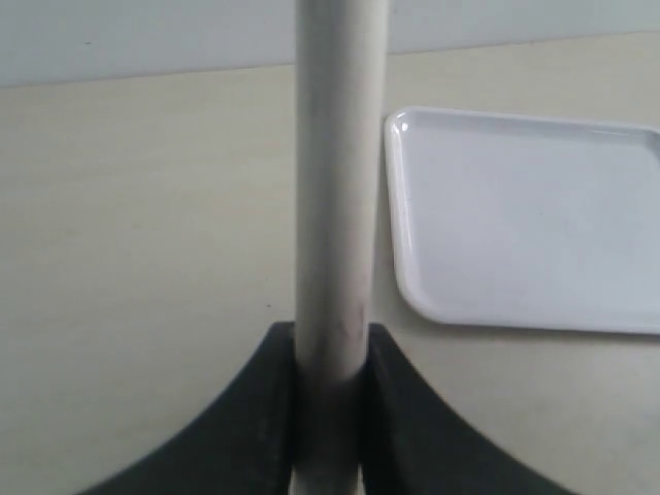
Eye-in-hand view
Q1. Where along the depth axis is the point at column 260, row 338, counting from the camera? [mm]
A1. 311 mm.

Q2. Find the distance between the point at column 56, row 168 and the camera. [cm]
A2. 36.3 cm.

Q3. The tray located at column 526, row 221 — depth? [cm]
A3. 38.8 cm.

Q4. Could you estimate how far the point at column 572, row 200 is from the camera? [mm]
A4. 406 mm.

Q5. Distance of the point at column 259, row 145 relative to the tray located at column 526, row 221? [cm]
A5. 21.3 cm.

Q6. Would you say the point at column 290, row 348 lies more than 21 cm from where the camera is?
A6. No.

